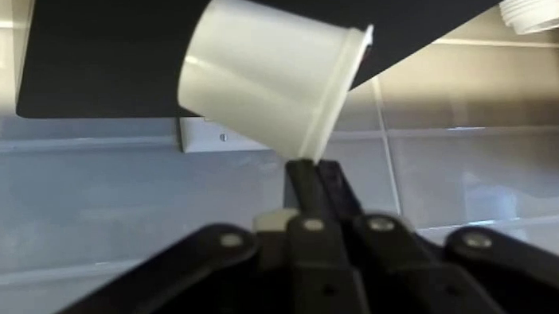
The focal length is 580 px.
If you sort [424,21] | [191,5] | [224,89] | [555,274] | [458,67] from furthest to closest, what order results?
[458,67] → [424,21] → [191,5] → [224,89] → [555,274]

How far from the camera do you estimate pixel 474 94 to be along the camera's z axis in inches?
26.56

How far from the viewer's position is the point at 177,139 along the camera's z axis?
1.653 feet

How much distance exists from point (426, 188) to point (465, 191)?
0.050 metres

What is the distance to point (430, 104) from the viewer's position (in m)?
0.644

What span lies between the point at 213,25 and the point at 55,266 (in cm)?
33.5

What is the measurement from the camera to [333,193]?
148 millimetres

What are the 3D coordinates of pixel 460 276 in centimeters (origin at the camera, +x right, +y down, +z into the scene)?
(3.1, 2.1, 10.7)

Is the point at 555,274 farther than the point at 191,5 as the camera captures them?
No

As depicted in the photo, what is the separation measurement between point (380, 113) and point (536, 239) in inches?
8.77

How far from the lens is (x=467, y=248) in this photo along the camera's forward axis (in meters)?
0.124

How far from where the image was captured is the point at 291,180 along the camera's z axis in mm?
158

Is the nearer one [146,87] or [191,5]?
[191,5]

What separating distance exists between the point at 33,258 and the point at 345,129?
12.39 inches

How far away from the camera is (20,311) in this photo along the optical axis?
0.421 metres

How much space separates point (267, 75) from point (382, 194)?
0.446 m

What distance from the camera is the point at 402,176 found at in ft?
1.990

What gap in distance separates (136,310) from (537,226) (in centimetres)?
65.1

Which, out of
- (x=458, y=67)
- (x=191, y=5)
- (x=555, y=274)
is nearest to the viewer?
(x=555, y=274)

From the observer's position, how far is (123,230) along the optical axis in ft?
1.534

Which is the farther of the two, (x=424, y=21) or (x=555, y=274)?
(x=424, y=21)

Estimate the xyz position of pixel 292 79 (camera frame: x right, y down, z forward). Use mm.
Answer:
(3, -21, 160)

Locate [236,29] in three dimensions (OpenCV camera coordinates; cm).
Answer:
(-1.3, -3.7, 16.6)
